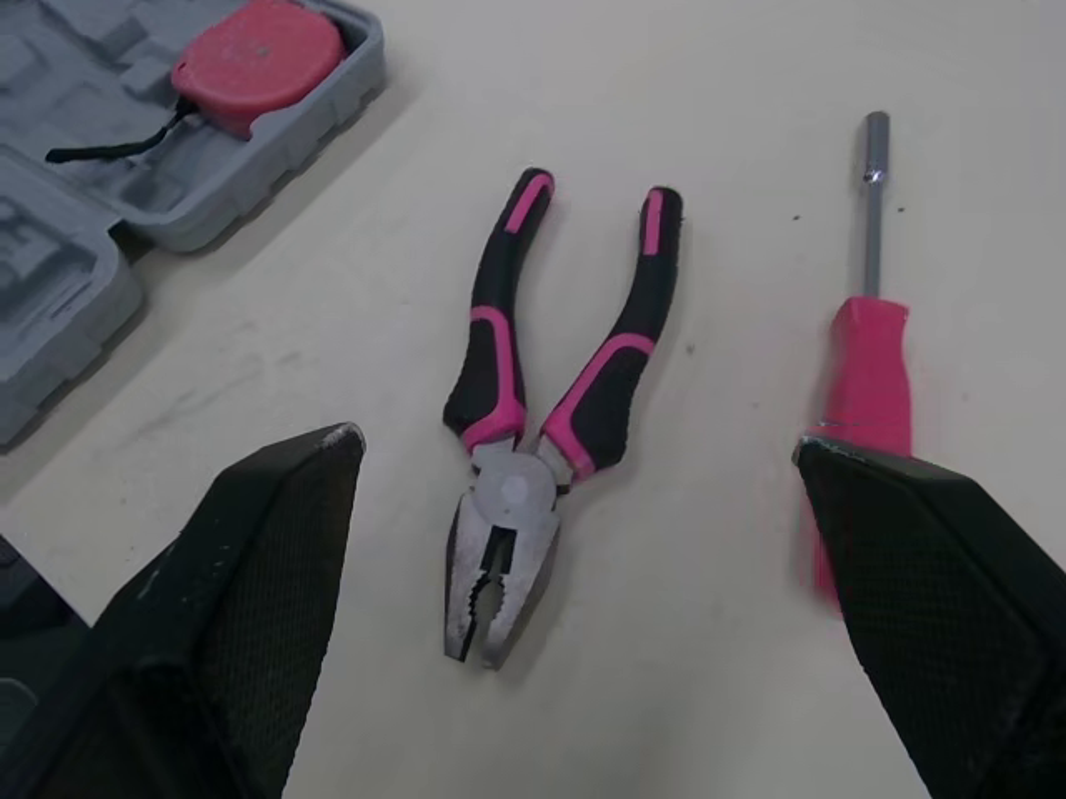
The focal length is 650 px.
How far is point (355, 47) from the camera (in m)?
0.243
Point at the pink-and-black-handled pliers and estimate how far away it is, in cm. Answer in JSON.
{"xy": [505, 528], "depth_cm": 16.6}
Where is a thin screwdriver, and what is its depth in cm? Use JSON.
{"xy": [868, 408], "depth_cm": 16.6}
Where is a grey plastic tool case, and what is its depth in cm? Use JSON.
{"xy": [87, 65], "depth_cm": 25.6}
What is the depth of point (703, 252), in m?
0.210
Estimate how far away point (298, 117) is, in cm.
21.9
